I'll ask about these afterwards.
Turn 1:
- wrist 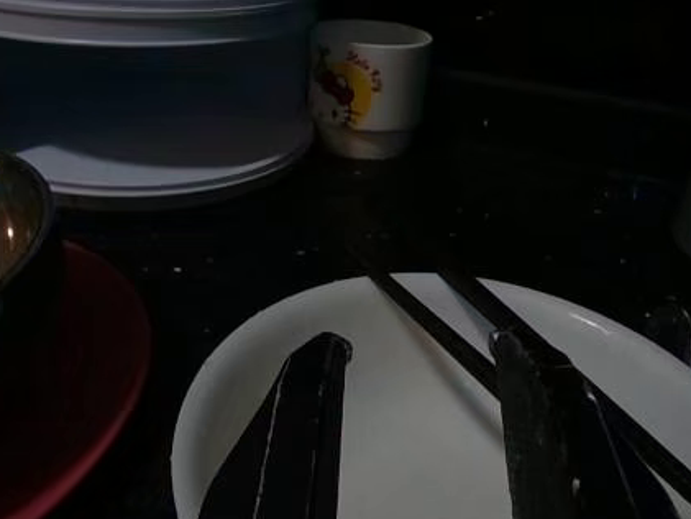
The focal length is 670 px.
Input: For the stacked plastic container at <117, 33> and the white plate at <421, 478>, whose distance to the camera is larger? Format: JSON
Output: {"estimate": "stacked plastic container"}
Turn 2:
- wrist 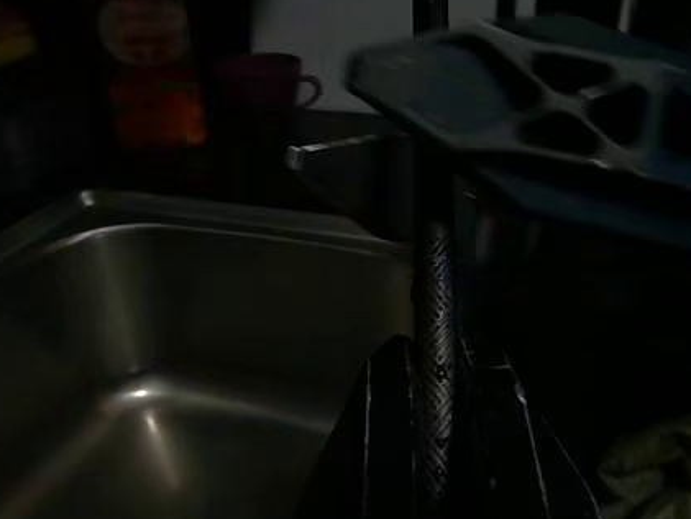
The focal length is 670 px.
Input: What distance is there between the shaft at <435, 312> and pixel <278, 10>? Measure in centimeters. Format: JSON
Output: {"estimate_cm": 70.6}
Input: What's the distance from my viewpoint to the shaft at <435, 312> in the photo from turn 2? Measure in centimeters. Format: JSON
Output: {"estimate_cm": 9.2}
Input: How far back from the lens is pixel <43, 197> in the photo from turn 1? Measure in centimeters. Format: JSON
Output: {"estimate_cm": 21.6}
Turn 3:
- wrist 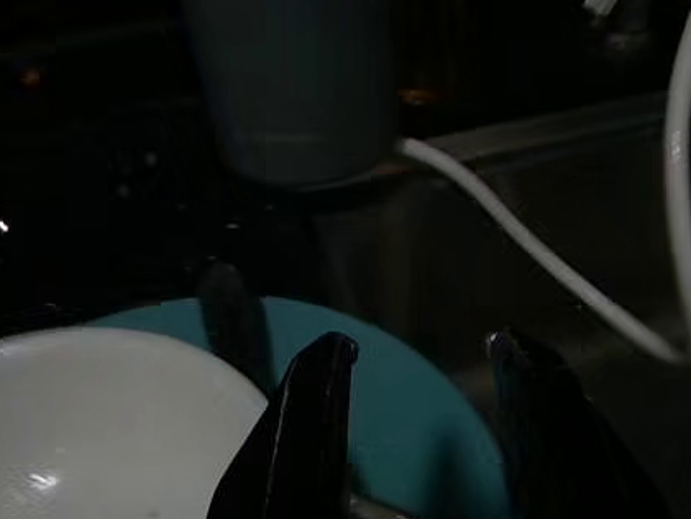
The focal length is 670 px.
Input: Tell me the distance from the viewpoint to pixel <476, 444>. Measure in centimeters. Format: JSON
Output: {"estimate_cm": 19.9}
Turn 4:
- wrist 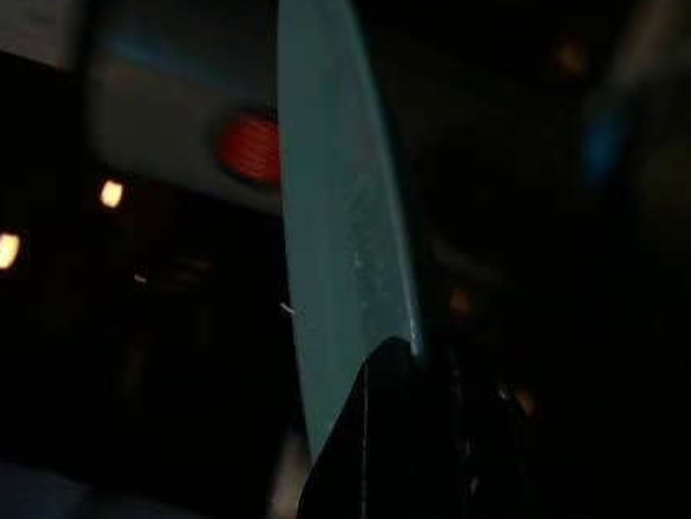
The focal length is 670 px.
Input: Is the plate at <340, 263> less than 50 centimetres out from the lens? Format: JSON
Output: {"estimate": true}
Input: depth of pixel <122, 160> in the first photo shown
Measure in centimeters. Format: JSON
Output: {"estimate_cm": 38.6}
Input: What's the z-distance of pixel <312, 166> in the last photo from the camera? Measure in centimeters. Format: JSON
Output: {"estimate_cm": 22.1}
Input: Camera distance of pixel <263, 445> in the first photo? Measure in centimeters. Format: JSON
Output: {"estimate_cm": 7.8}
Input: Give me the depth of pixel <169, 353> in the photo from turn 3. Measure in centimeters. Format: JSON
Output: {"estimate_cm": 18.1}
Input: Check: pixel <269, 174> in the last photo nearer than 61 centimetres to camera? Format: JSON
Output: {"estimate": true}
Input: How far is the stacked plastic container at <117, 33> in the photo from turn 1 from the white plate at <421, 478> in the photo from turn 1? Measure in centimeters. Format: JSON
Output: {"estimate_cm": 26.3}
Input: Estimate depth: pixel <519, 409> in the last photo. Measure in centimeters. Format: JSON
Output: {"estimate_cm": 8.0}
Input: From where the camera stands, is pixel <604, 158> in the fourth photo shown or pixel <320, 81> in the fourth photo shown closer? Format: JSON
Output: {"estimate": "pixel <320, 81> in the fourth photo shown"}
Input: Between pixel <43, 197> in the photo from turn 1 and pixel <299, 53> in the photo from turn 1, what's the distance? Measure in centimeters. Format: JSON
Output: {"estimate_cm": 24.7}
